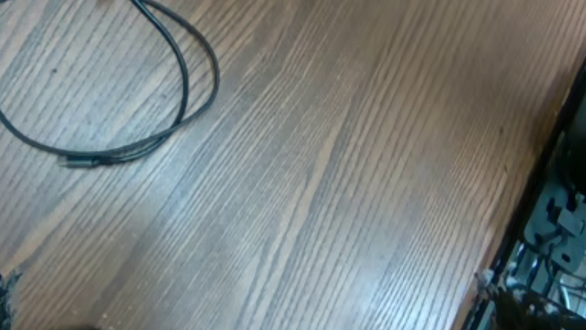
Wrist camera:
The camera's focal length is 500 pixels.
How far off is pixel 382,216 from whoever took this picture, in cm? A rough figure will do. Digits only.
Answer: 47
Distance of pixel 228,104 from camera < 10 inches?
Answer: no
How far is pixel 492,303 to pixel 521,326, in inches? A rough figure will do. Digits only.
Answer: 17
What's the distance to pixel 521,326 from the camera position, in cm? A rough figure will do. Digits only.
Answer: 9
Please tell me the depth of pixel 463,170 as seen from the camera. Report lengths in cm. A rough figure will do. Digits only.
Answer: 50
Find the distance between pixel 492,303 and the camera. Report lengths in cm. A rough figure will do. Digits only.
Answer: 48
